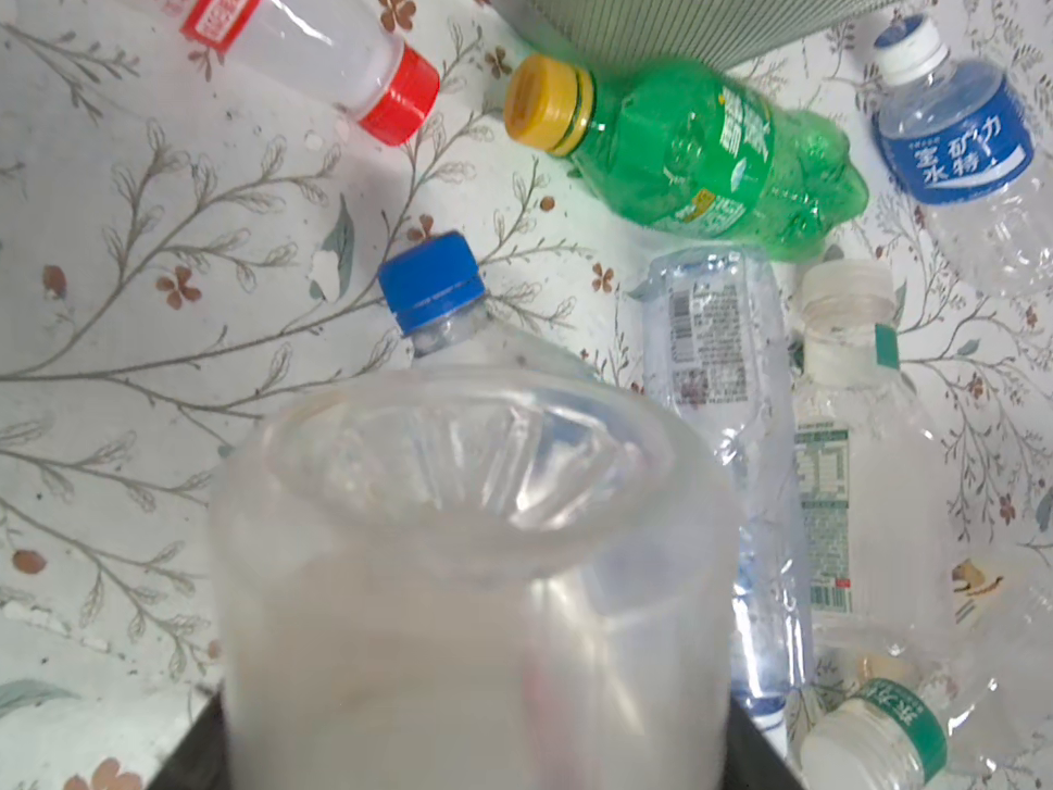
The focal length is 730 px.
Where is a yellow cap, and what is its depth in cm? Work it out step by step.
Location: (551, 98)
Edge pixels: (509, 92), (590, 119)
Apparent size = sqrt((590 - 509)^2 + (119 - 92)^2) = 85 px
Actual size ≈ 3.0 cm
Depth = focal length * actual size / apparent size = 730 * 3.0 / 85 = 25.8 cm
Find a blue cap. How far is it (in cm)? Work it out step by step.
Location: (427, 278)
Edge pixels: (387, 302), (475, 259)
Apparent size = sqrt((475 - 387)^2 + (302 - 259)^2) = 98 px
Actual size ≈ 2.8 cm
Depth = focal length * actual size / apparent size = 730 * 2.8 / 98 = 20.9 cm
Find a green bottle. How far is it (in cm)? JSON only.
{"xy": [717, 165], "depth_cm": 26.5}
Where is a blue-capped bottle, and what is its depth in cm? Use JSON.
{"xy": [964, 157], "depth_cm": 37.6}
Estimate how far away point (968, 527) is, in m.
0.41
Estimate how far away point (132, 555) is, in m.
0.21
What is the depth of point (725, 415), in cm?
26.5
